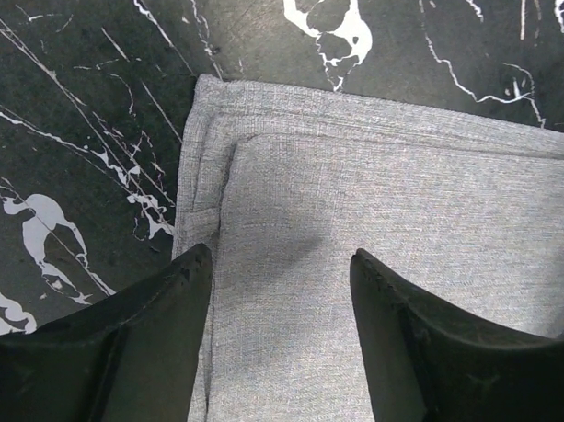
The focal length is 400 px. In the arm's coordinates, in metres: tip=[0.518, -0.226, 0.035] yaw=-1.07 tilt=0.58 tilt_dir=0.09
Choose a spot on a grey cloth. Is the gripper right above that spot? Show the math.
Grey cloth: pixel (518, 215)
Going straight down, the gripper lands at: (269, 234)
Offset right in the picture ≈ 0.124 m
Offset up in the picture ≈ -0.003 m
Picture right, in the arm's axes = (cos(yaw), sin(yaw)) = (cos(-1.07), sin(-1.07)) = (0.480, -0.877)
Picture up, in the arm's axes = (-sin(yaw), cos(yaw)) = (0.877, 0.480)
Move = offset right * picture right + offset up * picture up = 0.124 * (0.480, -0.877) + (-0.003) * (0.877, 0.480) = (0.057, -0.110) m
Target = tip + move = (0.518, -0.226) + (0.057, -0.110) = (0.575, -0.336) m
Length of the move = sqrt(0.057^2 + (-0.110)^2) = 0.124 m
Lined up (within 0.02 m)? 0.124 >= 0.02, so no
